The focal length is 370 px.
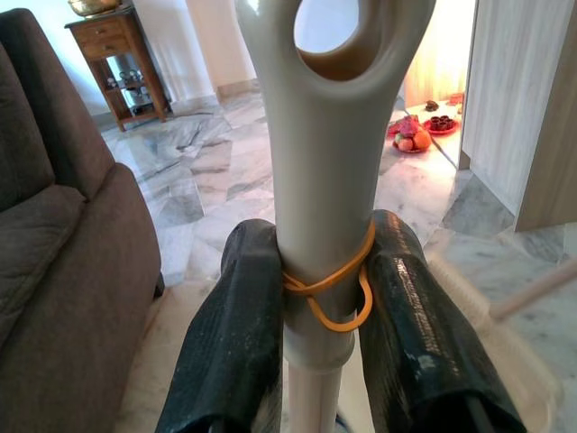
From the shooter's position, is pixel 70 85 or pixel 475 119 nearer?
pixel 70 85

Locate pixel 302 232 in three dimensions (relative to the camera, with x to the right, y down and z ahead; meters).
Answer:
(0.002, 0.003, 0.072)

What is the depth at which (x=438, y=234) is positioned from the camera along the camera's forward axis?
1.203 metres

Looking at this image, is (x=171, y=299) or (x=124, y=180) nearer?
(x=124, y=180)

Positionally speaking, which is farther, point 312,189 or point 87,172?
point 87,172

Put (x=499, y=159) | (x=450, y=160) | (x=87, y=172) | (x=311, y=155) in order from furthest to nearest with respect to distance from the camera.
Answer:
(x=450, y=160)
(x=499, y=159)
(x=87, y=172)
(x=311, y=155)

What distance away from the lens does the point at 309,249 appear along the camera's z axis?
7.4 centimetres

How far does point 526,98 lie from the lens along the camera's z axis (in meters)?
0.992

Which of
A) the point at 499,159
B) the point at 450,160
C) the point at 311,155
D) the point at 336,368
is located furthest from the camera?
the point at 450,160

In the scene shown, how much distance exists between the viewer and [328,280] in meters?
0.077

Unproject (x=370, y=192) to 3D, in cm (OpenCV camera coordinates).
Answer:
(1.5, -0.4, 7.2)

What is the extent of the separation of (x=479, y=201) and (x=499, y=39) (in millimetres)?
518

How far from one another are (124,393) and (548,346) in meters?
1.045

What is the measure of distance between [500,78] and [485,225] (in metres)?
0.451

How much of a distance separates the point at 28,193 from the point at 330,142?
0.947m

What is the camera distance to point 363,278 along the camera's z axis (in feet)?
0.254

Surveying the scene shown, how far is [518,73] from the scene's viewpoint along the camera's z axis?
3.294ft

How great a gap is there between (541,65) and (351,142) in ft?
3.636

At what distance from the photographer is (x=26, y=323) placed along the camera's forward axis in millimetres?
580

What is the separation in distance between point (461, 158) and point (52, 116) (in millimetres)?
1346

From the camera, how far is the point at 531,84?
960 mm

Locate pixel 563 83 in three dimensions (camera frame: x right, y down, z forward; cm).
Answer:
(63.3, -30.7, 85.9)

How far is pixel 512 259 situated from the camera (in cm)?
106.3
